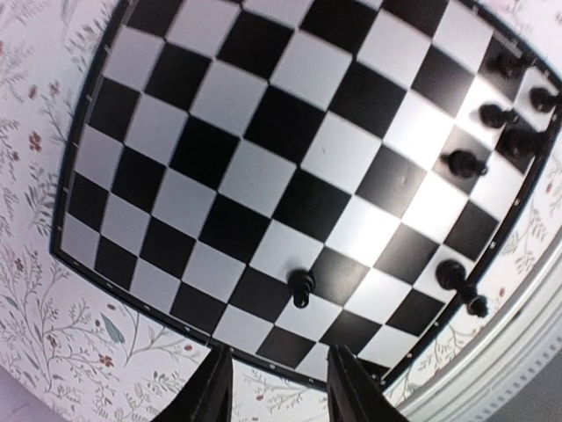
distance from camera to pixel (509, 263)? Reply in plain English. The z-distance from the camera to pixel (509, 263) is 0.174 m.
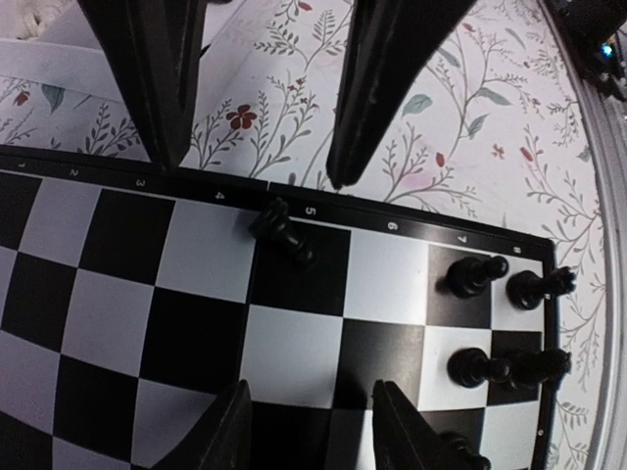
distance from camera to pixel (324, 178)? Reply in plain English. The z-distance from the camera to pixel (324, 178) is 0.144 m.
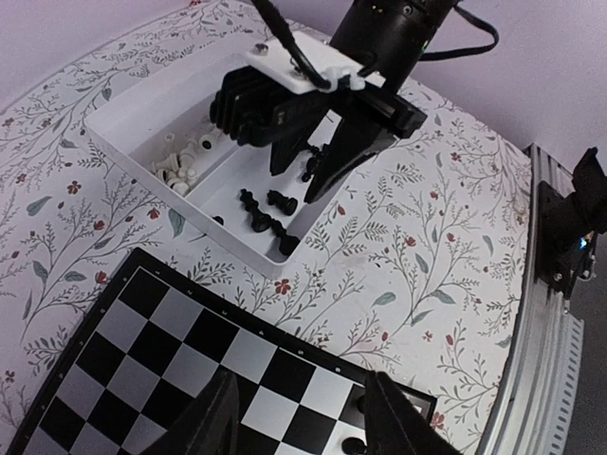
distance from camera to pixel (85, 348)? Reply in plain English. The z-distance from the camera to pixel (85, 348) is 0.193 m.
